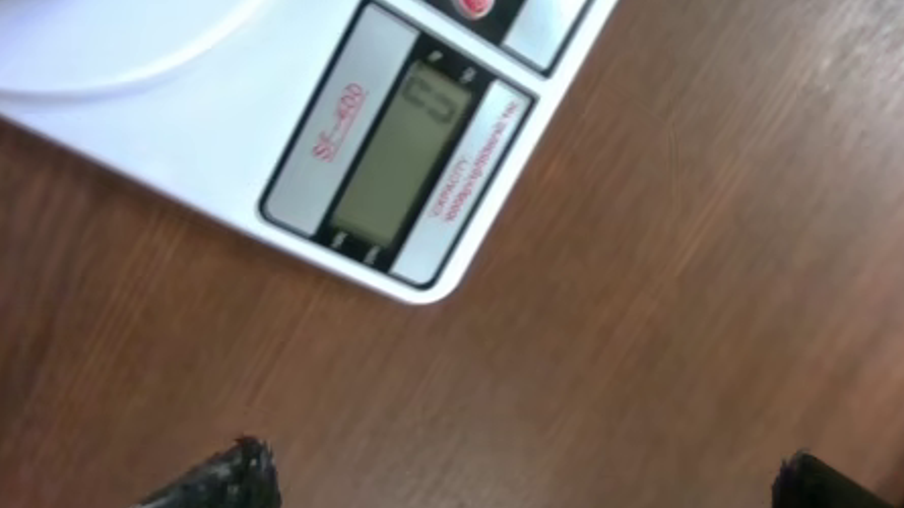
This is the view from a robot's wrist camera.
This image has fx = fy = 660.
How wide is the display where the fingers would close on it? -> 1.8 cm
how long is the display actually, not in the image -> 5.2 cm
